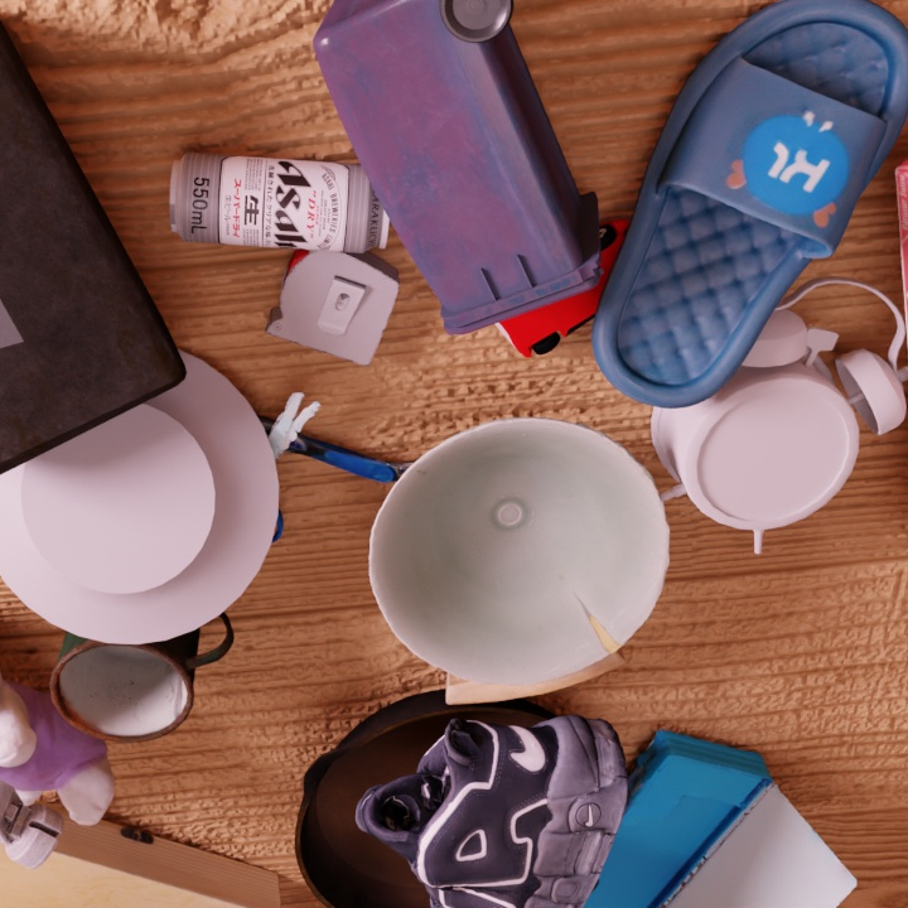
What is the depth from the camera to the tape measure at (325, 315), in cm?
62.1
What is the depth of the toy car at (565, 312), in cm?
61.7
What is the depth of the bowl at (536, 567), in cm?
68.0
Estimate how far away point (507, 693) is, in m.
0.732
